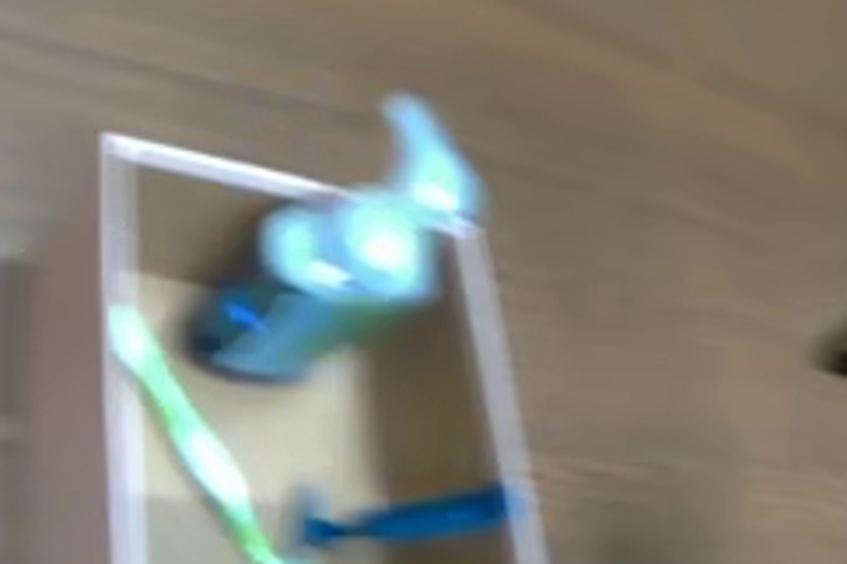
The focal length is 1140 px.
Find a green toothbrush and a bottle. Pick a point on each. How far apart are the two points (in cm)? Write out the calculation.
Green toothbrush: at (215, 474), depth ≈ 53.0 cm
Bottle: at (341, 267), depth ≈ 49.2 cm
Gap in the image plane ≈ 11.5 cm
Depth gap = 53.0 - 49.2 = 3.8 cm
Total distance = √(gap in the image plane² + depth gap²) = √(11.5² + 3.8²) = 12.1 cm
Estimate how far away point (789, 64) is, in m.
1.019
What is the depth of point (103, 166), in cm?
45.1
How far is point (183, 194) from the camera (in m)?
0.494
